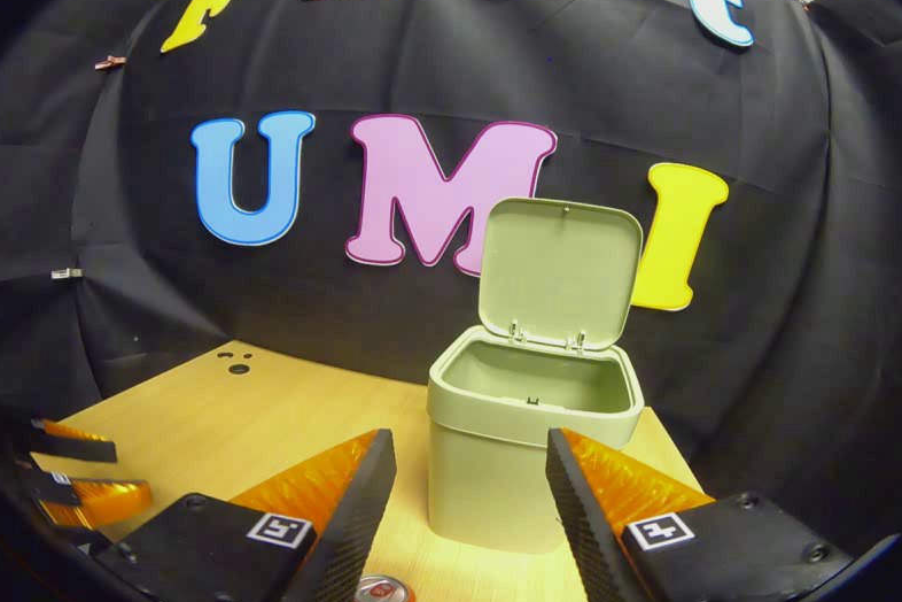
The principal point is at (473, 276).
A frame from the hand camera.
quick one: x, y, z of the lid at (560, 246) from the camera in cm? axes x right, y up, z backward.
Answer:
(10.8, 4.7, -44.5)
